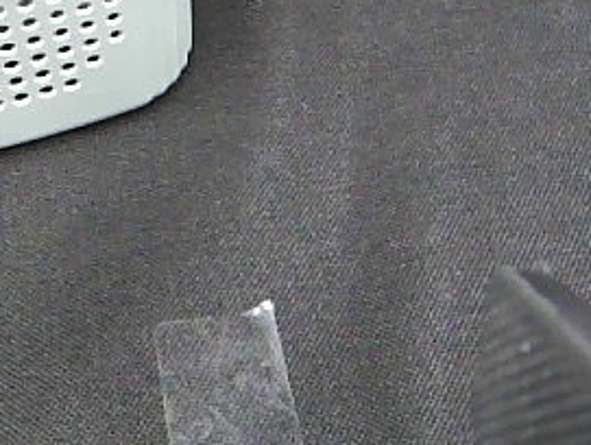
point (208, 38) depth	18.6 inches
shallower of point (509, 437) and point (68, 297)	point (509, 437)
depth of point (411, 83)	18.1 inches
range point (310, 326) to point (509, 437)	11.1 inches
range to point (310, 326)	15.7 inches
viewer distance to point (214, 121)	17.6 inches
